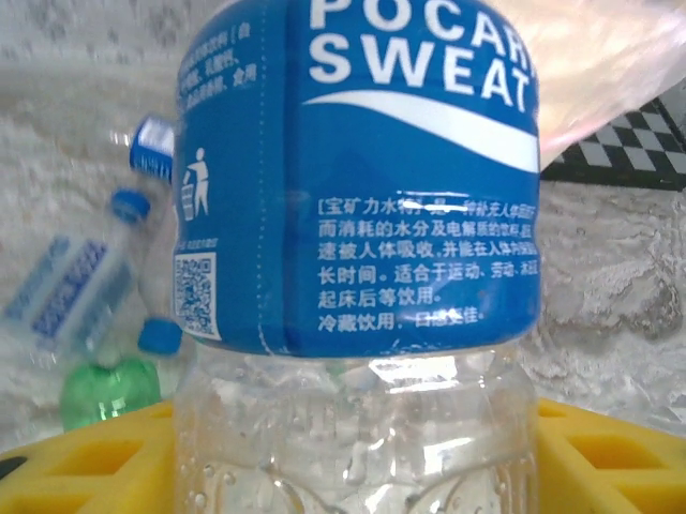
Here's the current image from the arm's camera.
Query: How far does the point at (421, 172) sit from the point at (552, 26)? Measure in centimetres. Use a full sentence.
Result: A straight line from the point at (552, 26) to the point at (421, 172) would be 16.0cm long.
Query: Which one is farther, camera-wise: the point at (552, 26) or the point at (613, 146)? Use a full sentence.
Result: Comparing how far the point at (552, 26) and the point at (613, 146) are from the camera, the farther is the point at (613, 146).
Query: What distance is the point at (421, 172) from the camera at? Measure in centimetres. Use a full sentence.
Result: The range from the camera to the point at (421, 172) is 5.3cm.
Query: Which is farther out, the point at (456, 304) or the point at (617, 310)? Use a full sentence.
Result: Of the point at (456, 304) and the point at (617, 310), the one with the larger depth is the point at (617, 310).
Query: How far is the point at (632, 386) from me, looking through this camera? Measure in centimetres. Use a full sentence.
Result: The estimated depth of the point at (632, 386) from the camera is 44.6cm.
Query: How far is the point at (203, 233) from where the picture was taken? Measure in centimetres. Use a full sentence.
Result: The distance from the camera to the point at (203, 233) is 6.3cm.
